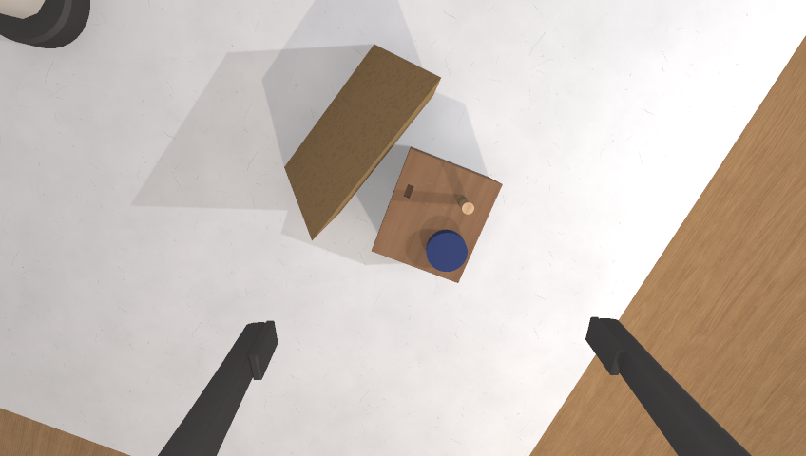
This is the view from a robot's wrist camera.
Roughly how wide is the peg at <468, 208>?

roughly 0.8 centimetres

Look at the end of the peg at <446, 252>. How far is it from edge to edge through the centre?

roughly 3.2 centimetres

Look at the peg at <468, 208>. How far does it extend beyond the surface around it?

roughly 3.6 centimetres

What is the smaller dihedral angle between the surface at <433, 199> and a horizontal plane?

roughly 0°

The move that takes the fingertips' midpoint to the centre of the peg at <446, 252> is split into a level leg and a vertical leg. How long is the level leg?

roughly 3.6 centimetres

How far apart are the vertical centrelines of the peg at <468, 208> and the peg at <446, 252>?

roughly 4.2 centimetres

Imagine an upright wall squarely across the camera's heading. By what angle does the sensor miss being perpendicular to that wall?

roughly 14°

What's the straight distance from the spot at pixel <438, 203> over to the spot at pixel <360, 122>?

roughly 8.6 centimetres

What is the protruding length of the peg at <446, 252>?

roughly 1.0 centimetres

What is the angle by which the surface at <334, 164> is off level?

roughly 57°

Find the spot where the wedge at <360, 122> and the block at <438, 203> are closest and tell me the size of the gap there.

roughly 1.2 centimetres

